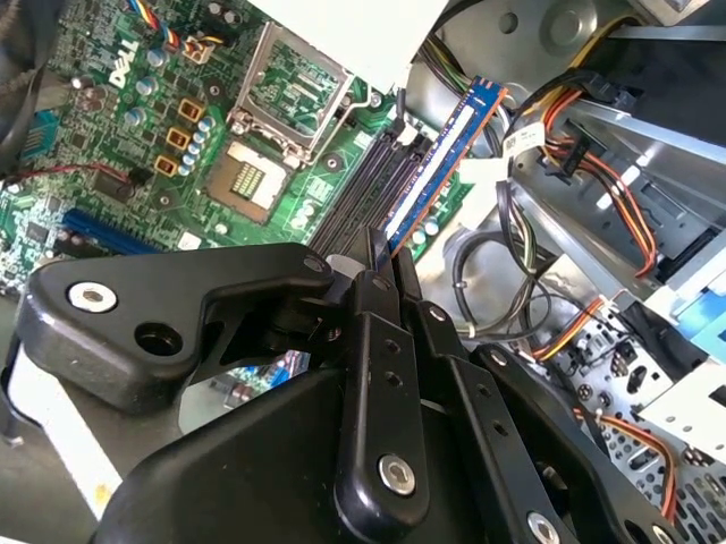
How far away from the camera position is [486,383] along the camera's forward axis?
0.094 meters

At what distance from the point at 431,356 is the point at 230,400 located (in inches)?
10.79

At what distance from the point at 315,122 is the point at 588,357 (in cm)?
25.3

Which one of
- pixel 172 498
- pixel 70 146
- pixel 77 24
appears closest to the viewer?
pixel 172 498

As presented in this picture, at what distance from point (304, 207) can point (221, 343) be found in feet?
0.610

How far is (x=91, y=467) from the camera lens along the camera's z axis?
0.060 meters

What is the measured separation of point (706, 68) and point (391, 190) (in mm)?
156

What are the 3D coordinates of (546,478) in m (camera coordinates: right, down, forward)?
(0.037, 0.042, 0.090)

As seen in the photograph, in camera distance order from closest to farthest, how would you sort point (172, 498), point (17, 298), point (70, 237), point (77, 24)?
point (172, 498) < point (77, 24) < point (70, 237) < point (17, 298)

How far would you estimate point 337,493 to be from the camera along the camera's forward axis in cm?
6.2

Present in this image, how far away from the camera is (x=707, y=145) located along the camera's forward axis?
0.458 feet

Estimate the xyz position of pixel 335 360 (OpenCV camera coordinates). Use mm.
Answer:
(-6, 20, 102)

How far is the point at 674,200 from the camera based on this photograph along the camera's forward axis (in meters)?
0.280

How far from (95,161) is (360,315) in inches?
9.38

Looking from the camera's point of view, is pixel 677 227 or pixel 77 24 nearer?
pixel 77 24

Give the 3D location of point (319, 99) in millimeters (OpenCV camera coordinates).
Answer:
(-24, -96, 249)

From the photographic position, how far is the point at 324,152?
26.4cm

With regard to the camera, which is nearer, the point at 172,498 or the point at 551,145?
the point at 172,498

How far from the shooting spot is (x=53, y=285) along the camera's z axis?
67mm

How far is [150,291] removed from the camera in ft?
0.249

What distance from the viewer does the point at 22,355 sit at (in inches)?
2.71

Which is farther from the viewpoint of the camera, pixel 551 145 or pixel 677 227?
pixel 677 227

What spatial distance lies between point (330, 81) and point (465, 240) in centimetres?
13.4
